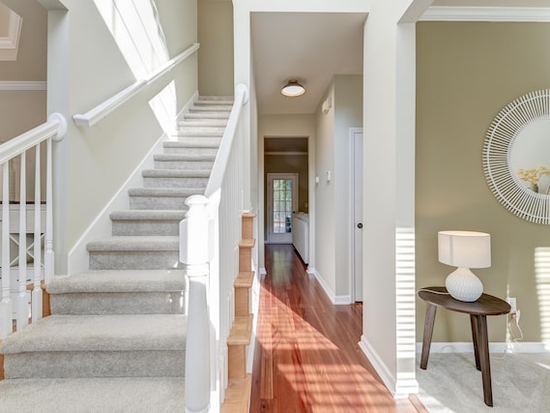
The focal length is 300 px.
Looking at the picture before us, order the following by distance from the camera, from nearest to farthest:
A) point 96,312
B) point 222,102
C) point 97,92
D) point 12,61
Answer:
1. point 96,312
2. point 97,92
3. point 12,61
4. point 222,102

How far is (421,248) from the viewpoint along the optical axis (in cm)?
232

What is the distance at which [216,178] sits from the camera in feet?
3.93

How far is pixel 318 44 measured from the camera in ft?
9.12

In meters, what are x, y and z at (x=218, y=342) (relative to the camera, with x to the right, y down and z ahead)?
(-0.20, 0.49, 1.08)

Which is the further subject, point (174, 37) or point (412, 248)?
point (174, 37)

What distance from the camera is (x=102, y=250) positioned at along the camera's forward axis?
1892 millimetres

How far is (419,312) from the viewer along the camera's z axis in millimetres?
2325

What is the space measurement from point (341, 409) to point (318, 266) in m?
2.83

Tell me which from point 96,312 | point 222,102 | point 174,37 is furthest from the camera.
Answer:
point 222,102

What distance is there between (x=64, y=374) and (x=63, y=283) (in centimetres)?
46

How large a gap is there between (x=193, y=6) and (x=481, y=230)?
464 cm

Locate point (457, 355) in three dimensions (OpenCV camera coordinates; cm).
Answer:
(140, 114, 226)

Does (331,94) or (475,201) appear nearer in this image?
(475,201)

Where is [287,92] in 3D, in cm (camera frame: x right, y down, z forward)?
(16, -141, 366)

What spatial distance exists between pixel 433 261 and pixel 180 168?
2.38m

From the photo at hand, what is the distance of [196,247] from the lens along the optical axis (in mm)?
858

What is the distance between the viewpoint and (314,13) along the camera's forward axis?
233 cm

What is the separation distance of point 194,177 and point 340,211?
5.77ft

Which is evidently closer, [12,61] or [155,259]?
[155,259]

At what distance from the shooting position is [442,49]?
227 cm

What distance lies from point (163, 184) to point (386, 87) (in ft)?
6.42

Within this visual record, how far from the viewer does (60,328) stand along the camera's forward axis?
1.47m
